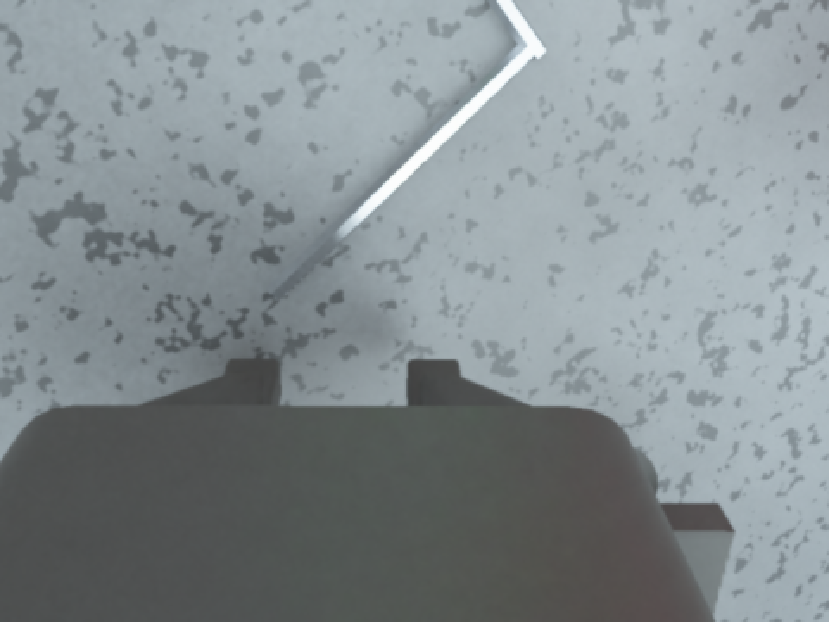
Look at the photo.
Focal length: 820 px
Give me the range from the camera to the hex key at (420, 149).
A: 5 cm B: 9 cm C: 7 cm D: 13 cm
Answer:
D
Operator check: the hex key at (420, 149) left or right of TCP?
A: left B: right
Answer:
B
wrist camera vertical offset from the gripper axis to the hex key at (420, 149)
A: down by 4 cm B: up by 4 cm
Answer:
B
